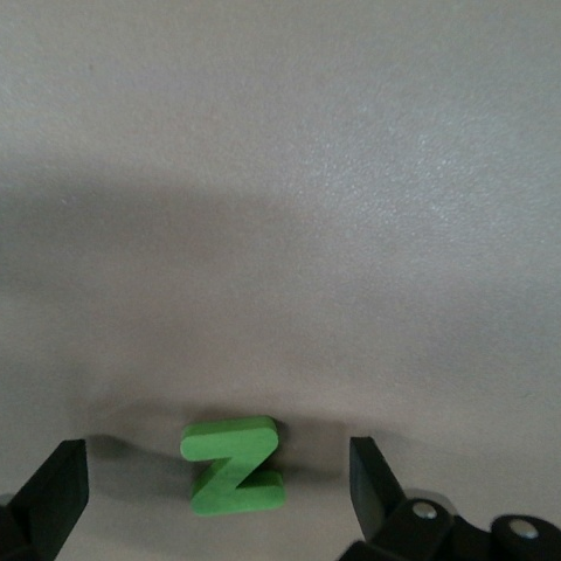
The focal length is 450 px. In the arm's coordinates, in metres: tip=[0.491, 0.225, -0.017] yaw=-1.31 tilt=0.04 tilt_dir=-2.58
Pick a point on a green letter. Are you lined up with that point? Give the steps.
Green letter: pixel (231, 466)
Going straight down, the gripper lands at: (218, 446)
Offset right in the picture ≈ 0.005 m
Offset up in the picture ≈ 0.003 m
Picture right, in the arm's axes = (cos(yaw), sin(yaw)) = (cos(-1.31), sin(-1.31)) = (0.258, -0.966)
Picture up, in the arm's axes = (-sin(yaw), cos(yaw)) = (0.966, 0.258)
Move = offset right · picture right + offset up · picture up = 0.005 · (0.258, -0.966) + 0.003 · (0.966, 0.258) = (0.004, -0.004) m
Goal = tip + move = (0.491, 0.225) + (0.004, -0.004) = (0.495, 0.221) m
Distance to move = √(0.004² + (-0.004)²) = 0.006 m
Lined up (within 0.02 m)? 0.006 < 0.02, so yes
